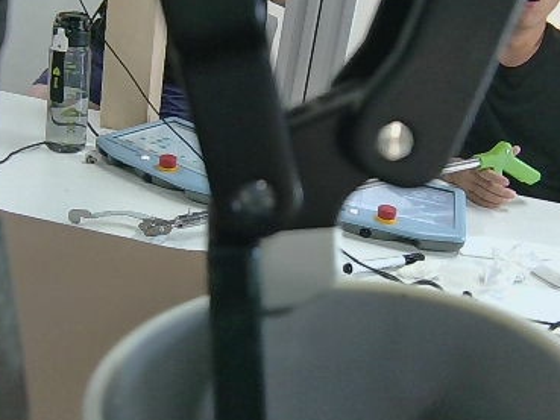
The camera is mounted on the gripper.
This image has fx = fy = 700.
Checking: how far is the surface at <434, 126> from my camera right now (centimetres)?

9.9

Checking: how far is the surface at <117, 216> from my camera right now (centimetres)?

101.5

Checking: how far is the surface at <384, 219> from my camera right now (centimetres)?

107.2

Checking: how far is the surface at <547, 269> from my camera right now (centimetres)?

105.4

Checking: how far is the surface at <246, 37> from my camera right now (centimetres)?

8.9

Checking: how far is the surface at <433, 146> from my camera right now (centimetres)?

10.0

